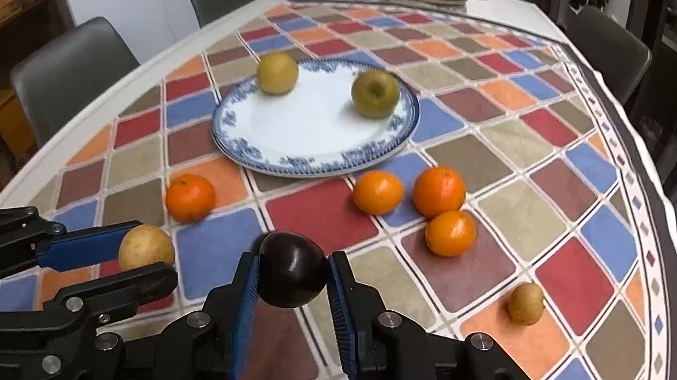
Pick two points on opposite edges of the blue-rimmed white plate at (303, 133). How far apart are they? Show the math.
Physical size ≈ 20.9 cm
Edge pixels: (212, 120), (419, 115)
Size in the image = sqrt((419 - 212)^2 + (120 - 115)^2) = 207 px
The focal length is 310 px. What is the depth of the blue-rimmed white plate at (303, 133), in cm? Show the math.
Depth = focal length * physical size / size in the image = 310 * 20.9 / 207 = 31.3 cm
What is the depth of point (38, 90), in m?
0.62
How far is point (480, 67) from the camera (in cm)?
37.6
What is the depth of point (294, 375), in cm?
15.1
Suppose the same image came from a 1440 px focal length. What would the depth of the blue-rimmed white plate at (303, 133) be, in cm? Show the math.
Depth = focal length * physical size / size in the image = 1440 * 20.9 / 207 = 145.4 cm
